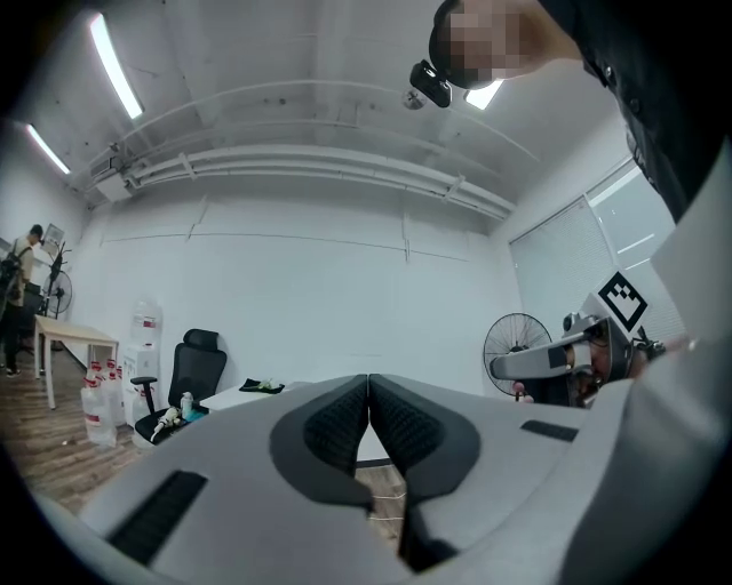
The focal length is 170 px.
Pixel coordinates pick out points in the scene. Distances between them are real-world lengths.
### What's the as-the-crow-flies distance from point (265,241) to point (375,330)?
136.2 cm

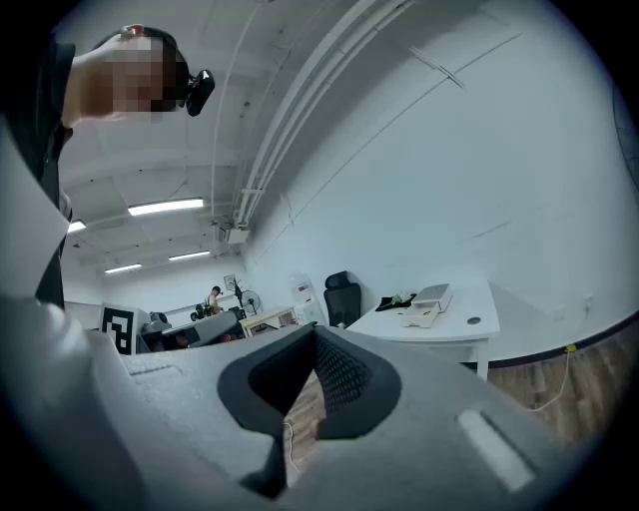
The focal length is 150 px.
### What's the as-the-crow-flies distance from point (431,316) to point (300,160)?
221.9 cm

